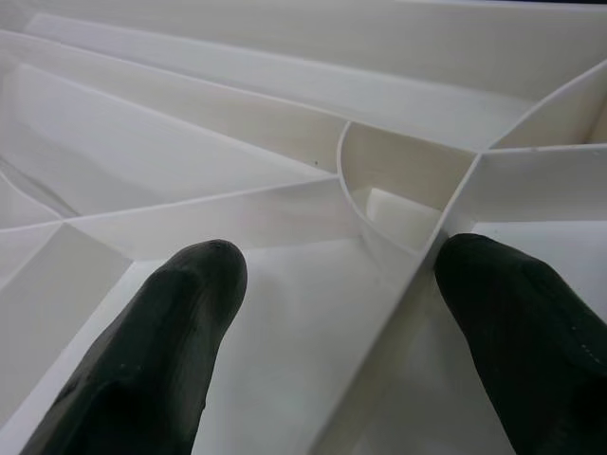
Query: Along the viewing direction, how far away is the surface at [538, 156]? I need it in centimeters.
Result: 9.0
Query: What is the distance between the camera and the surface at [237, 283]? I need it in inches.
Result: 3.7
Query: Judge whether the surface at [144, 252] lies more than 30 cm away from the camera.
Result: no
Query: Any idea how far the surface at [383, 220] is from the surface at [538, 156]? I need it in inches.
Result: 1.9
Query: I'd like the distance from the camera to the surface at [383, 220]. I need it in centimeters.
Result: 12.7
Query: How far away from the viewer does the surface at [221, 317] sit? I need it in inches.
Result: 3.2
